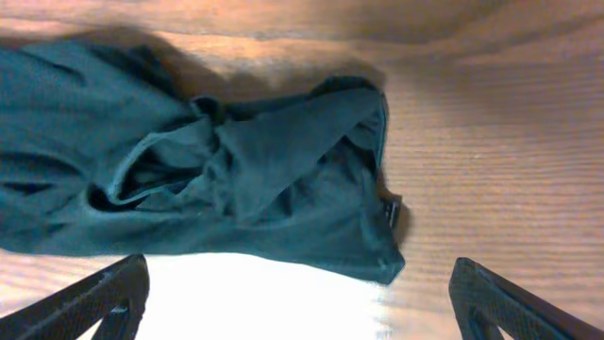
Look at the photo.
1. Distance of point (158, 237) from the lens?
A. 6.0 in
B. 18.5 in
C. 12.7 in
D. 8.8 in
D
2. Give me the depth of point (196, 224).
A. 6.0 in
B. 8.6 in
B
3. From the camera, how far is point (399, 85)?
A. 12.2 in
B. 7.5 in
B
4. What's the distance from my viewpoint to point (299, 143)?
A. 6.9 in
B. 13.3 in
A
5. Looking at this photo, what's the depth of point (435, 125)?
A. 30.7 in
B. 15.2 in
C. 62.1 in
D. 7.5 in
D
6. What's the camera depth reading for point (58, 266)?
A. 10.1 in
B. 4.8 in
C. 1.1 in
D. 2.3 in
A
